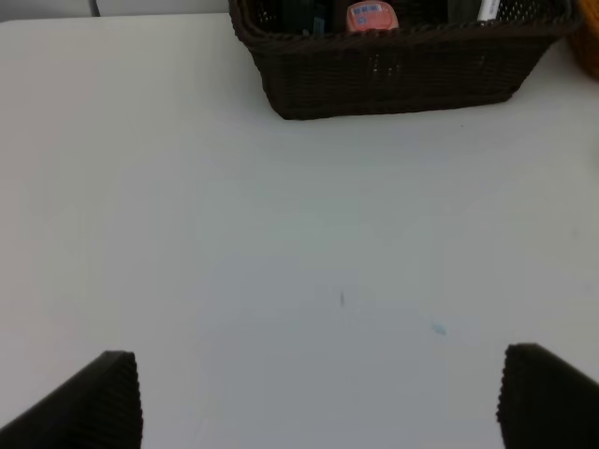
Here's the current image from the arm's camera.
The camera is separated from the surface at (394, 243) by 32.4 cm.
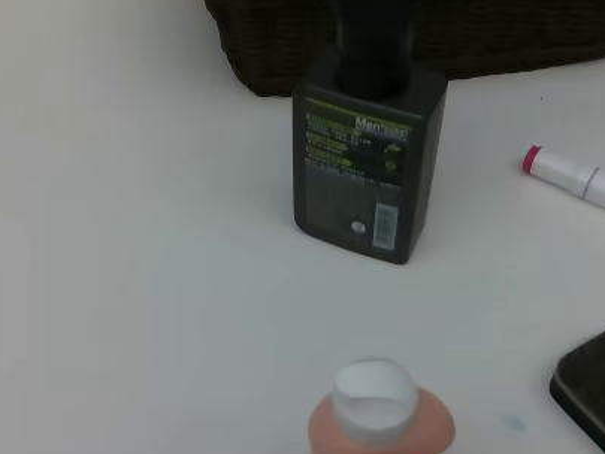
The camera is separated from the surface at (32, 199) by 52.0 cm.
